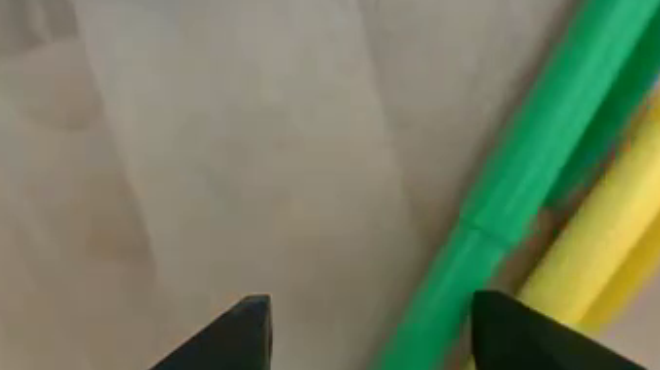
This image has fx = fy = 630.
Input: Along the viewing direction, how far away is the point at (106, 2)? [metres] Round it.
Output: 0.11 m.
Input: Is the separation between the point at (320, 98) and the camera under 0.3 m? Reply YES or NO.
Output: YES
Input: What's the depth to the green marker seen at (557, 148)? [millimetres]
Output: The green marker seen at (557, 148) sits about 111 mm away.
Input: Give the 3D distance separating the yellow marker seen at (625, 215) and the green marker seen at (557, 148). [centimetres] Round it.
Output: They're about 2 cm apart.
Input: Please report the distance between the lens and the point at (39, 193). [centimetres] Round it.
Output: Looks like 11 cm.
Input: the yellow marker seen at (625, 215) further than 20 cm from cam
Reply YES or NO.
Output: NO
